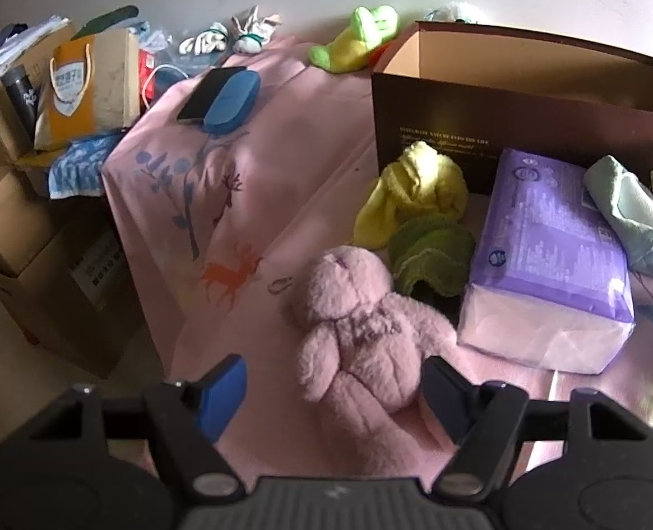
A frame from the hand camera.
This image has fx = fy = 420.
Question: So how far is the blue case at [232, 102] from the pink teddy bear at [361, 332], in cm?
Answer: ~46.2 centimetres

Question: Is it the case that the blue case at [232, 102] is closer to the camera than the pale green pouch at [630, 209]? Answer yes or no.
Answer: no

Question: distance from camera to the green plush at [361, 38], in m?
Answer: ~0.590 metres

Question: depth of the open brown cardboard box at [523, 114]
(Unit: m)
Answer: ~0.276 metres

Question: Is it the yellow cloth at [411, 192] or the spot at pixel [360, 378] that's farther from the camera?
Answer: the yellow cloth at [411, 192]

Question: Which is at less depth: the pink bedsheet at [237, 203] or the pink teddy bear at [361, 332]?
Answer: the pink teddy bear

